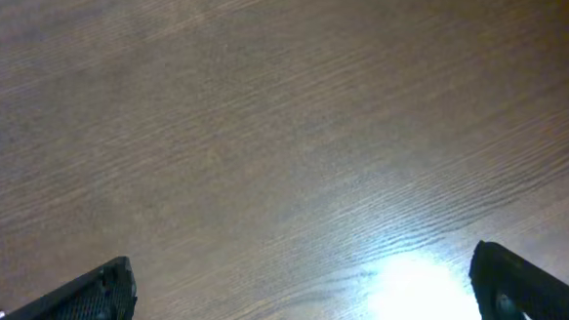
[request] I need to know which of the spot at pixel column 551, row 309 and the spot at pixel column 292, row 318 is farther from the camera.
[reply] the spot at pixel column 292, row 318
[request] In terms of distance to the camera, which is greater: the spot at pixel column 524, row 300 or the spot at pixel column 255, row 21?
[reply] the spot at pixel column 255, row 21
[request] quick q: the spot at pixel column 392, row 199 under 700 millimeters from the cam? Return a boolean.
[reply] true
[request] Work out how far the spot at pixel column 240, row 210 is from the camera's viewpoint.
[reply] 283 millimeters
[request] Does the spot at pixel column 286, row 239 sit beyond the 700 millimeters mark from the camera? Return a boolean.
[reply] false
